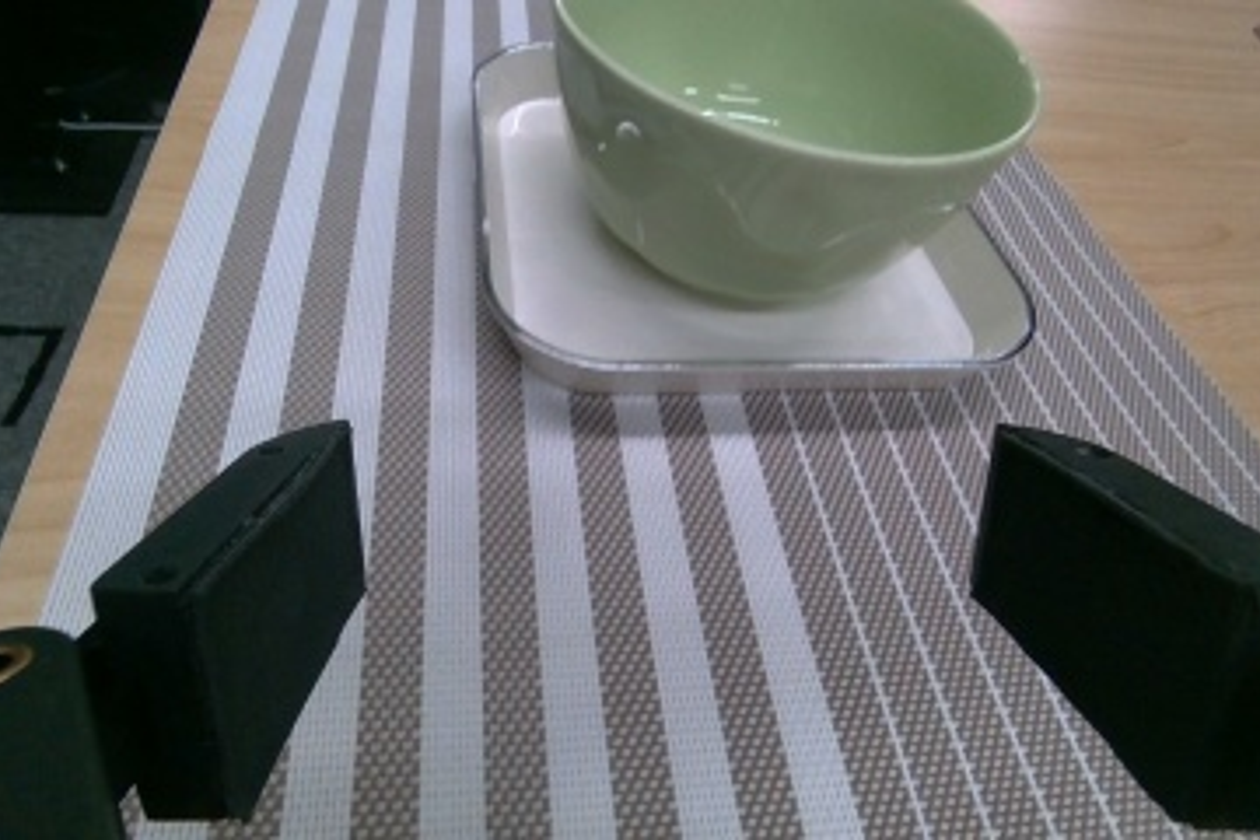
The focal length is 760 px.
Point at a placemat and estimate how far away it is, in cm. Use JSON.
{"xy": [670, 645], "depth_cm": 15.4}
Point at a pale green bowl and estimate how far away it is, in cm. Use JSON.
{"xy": [873, 89], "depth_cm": 23.4}
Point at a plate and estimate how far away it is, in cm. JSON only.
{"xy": [614, 330], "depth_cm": 20.6}
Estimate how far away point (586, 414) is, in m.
0.187
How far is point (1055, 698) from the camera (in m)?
0.158
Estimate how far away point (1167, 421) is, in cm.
21.4
